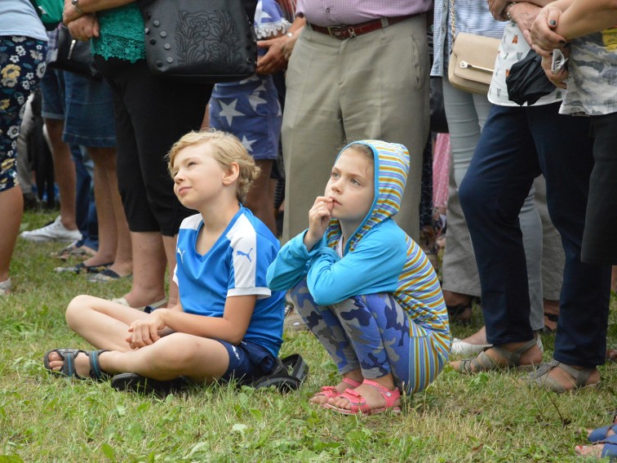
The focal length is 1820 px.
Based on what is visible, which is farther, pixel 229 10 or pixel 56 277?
pixel 56 277

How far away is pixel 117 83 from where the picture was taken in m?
8.26

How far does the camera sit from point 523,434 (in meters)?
5.59

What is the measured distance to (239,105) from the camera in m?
10.1

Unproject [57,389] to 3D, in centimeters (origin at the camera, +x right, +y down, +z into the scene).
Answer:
(-86, 54, 624)

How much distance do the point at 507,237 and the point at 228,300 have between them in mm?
1203

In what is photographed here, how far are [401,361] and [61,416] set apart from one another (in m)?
1.09

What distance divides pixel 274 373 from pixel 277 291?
15.2 inches

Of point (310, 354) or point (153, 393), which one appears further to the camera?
point (310, 354)

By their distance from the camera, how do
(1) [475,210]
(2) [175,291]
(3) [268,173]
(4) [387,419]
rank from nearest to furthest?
1. (4) [387,419]
2. (1) [475,210]
3. (2) [175,291]
4. (3) [268,173]

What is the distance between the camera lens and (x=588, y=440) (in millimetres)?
5435

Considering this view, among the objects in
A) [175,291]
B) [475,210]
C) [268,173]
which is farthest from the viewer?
[268,173]

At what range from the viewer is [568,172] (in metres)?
6.22

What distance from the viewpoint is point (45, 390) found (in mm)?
6131

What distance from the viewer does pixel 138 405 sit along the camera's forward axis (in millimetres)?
5778

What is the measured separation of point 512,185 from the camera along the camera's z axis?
263 inches

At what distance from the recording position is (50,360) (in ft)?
22.0

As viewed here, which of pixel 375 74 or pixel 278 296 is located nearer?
pixel 278 296

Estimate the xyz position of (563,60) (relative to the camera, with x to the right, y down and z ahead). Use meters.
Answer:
(0.75, -0.50, 5.35)

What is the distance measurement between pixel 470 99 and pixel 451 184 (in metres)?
1.49

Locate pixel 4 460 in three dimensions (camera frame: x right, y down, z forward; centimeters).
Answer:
(-80, 60, 478)

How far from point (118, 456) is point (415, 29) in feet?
11.4

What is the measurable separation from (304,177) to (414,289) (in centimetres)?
254
